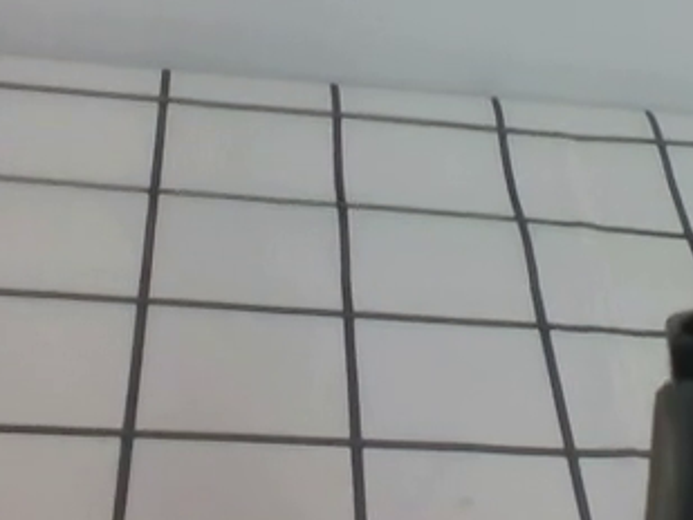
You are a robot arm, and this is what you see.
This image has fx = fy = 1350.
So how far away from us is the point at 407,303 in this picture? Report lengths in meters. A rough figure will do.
About 0.34 meters.
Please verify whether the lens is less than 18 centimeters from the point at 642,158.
No.
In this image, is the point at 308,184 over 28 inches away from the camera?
No.
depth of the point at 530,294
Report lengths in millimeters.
About 350 millimeters.
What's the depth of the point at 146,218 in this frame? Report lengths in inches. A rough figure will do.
About 14 inches.
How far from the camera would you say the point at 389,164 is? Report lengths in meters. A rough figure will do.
About 0.39 meters.
